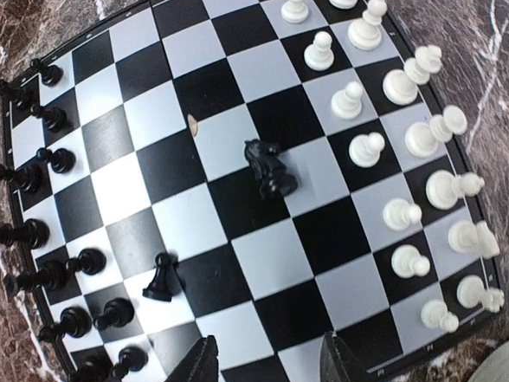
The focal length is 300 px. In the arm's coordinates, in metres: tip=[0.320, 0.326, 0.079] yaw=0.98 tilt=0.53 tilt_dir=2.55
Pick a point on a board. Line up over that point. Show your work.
Board: at (274, 274)
Where the gripper would land: (270, 313)
Gap right in the image ~ 0.002 m
Gap up in the image ~ 0.020 m
Image right, in the arm's axes = (cos(yaw), sin(yaw)) = (cos(0.98), sin(0.98)) = (0.557, 0.830)
Image up, in the arm's axes = (-sin(yaw), cos(yaw)) = (-0.830, 0.557)
Move = gap right * image right + gap up * image up = 0.002 * (0.557, 0.830) + 0.020 * (-0.830, 0.557) = (-0.015, 0.013) m
New position = tip + move = (0.320, 0.326) + (-0.015, 0.013) = (0.305, 0.339) m
Length of the move = sqrt((-0.015)**2 + 0.013**2) = 0.01985 m
Lined up before the move (within 0.02 m)? 0.01985 < 0.02, so yes
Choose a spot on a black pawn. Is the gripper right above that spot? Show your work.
Black pawn: at (157, 290)
Where the gripper would land: (270, 313)
Gap right in the image ~ -0.054 m
Gap up in the image ~ 0.012 m
Image right, in the arm's axes = (cos(yaw), sin(yaw)) = (cos(0.98), sin(0.98)) = (0.557, 0.830)
Image up, in the arm's axes = (-sin(yaw), cos(yaw)) = (-0.830, 0.557)
Move = gap right * image right + gap up * image up = -0.054 * (0.557, 0.830) + 0.012 * (-0.830, 0.557) = (-0.040, -0.038) m
New position = tip + move = (0.320, 0.326) + (-0.040, -0.038) = (0.280, 0.288) m
Length of the move = sqrt((-0.040)**2 + (-0.038)**2) = 0.055 m
Lined up (within 0.02 m)? 0.055 >= 0.02, so no
